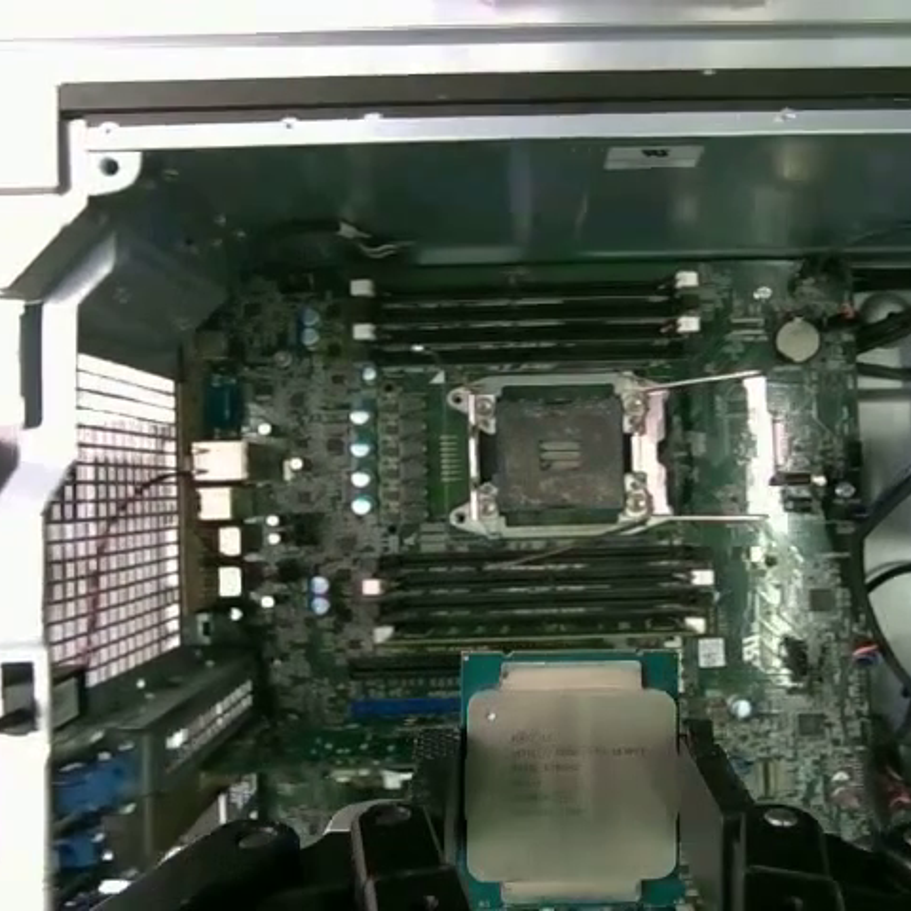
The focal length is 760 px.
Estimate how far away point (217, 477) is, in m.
0.32
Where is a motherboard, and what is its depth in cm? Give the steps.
Location: (553, 456)
Edges: (205, 554), (836, 549)
Apparent size = √((836 - 205)² + (554 - 549)²) = 631 px
True size ≈ 29.2 cm
Distance = focal length · true size / apparent size = 760 · 29.2 / 631 = 35.2 cm
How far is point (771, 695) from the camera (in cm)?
35.5
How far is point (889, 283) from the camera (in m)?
0.38
